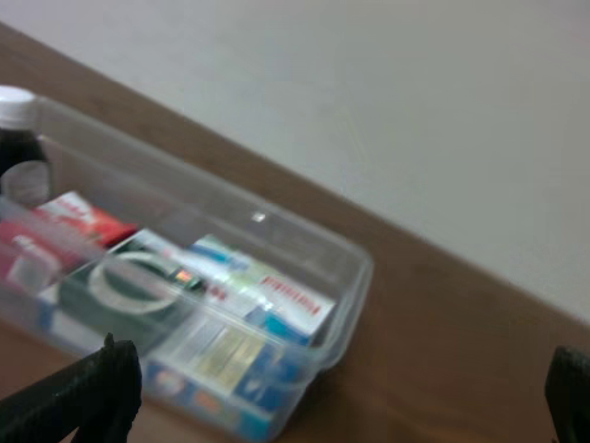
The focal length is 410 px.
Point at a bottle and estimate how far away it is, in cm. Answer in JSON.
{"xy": [9, 165], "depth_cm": 29.8}
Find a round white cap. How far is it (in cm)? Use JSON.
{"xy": [6, 102], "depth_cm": 28.2}
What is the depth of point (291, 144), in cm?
65.4
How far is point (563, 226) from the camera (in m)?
0.559
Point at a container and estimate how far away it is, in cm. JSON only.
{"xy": [145, 185], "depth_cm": 35.0}
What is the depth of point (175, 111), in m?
0.711
